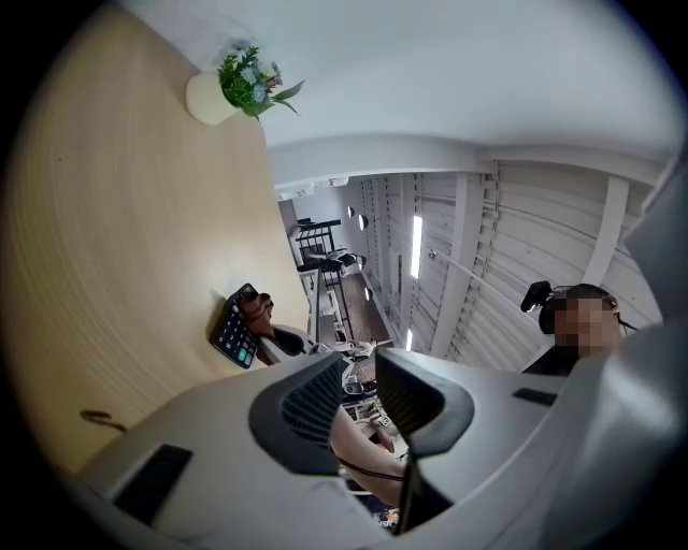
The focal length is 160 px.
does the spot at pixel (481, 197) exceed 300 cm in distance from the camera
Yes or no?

no

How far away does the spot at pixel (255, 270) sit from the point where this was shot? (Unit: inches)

about 16.9 in

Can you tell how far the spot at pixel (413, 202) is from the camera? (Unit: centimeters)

about 336.1 cm

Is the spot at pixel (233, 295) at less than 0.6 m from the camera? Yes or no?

yes

